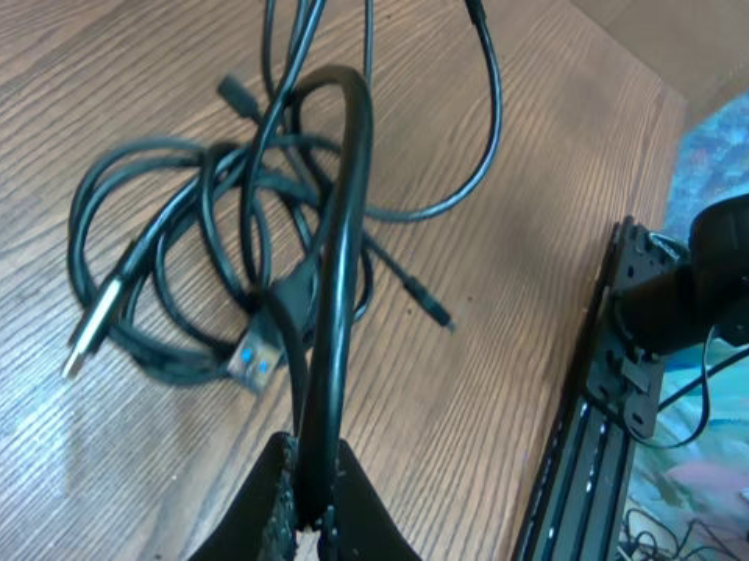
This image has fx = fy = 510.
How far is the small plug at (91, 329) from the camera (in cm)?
28.7
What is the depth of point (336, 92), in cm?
46.5
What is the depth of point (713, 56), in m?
0.734
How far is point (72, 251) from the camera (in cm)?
30.8
